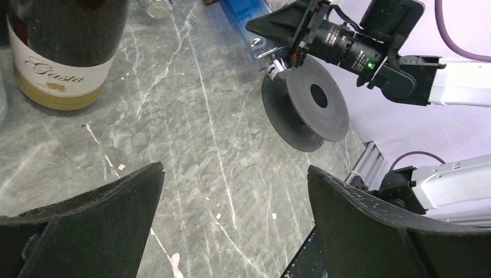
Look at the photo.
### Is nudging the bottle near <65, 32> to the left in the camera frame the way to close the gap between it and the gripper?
no

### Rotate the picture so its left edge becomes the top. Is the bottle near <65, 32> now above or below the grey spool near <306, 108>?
above

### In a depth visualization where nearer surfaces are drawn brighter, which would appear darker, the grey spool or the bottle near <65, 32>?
the grey spool

